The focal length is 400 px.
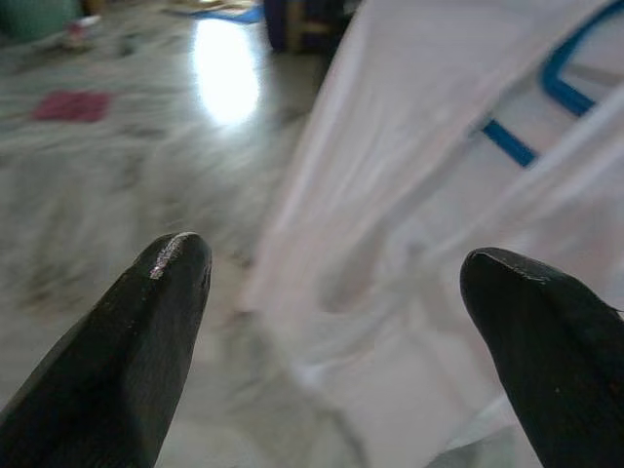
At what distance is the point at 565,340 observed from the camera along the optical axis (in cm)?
6.5

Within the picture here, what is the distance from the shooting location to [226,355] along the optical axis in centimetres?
88.3

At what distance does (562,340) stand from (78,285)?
1.09m

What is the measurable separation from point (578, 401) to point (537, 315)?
0.01m

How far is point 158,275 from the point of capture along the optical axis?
0.241 feet

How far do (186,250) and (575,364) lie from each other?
0.246 feet

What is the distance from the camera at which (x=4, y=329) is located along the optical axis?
0.86 meters

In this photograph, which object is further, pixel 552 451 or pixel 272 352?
pixel 272 352

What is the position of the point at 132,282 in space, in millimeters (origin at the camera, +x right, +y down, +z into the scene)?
(-34, 9, 73)

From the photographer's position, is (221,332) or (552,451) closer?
(552,451)

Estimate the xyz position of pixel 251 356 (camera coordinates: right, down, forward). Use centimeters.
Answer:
(-14.7, 27.8, 88.8)

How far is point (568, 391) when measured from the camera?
0.06 meters

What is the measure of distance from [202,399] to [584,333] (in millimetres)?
877

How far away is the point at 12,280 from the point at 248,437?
682mm

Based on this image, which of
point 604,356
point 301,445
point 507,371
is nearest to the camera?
point 604,356

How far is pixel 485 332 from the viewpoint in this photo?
0.09 metres

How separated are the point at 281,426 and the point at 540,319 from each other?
837mm

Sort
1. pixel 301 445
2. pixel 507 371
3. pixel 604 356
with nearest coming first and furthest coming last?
pixel 604 356
pixel 507 371
pixel 301 445

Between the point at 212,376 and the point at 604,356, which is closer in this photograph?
the point at 604,356

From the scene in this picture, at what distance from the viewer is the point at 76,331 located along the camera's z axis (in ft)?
0.21

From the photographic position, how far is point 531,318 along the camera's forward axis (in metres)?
0.07

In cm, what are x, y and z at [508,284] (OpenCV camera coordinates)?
(4.0, 1.1, 8.3)

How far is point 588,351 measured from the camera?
6.1cm
